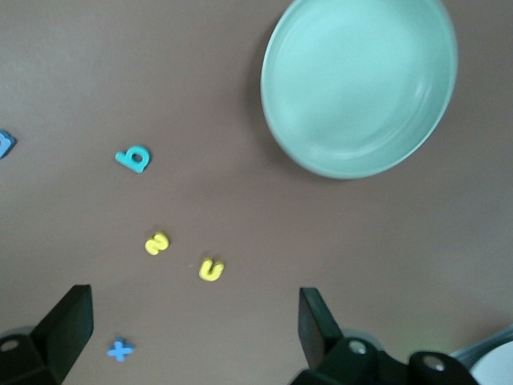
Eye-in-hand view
Say whether I should move up or down, in my camera's view, to point at the green plate at (357, 73).
Options: down | up
Answer: up
Forward distance along the approach axis, fingertips to the green plate at (357, 73)?
Options: 22 centimetres | 10 centimetres | 5 centimetres
Answer: 22 centimetres
Is the green plate at (357, 73) to your left, gripper-wise?
Options: Yes | No
Answer: No
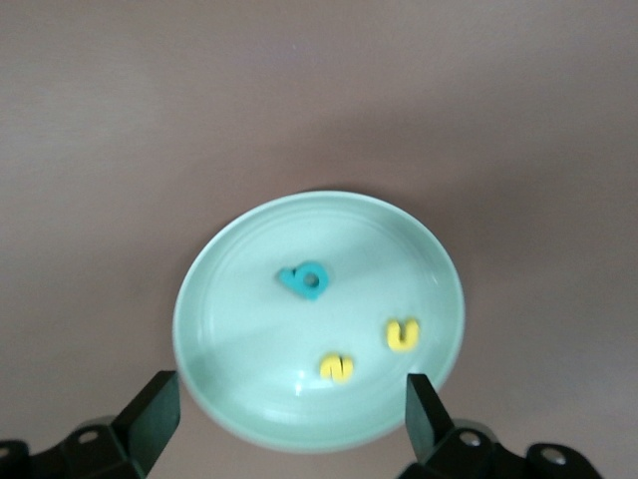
Forward distance along the approach axis, fingertips to the green plate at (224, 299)?
Options: 11 centimetres | 15 centimetres
Answer: 11 centimetres
Is the green plate to your left, gripper-wise?
Options: Yes | No
Answer: Yes
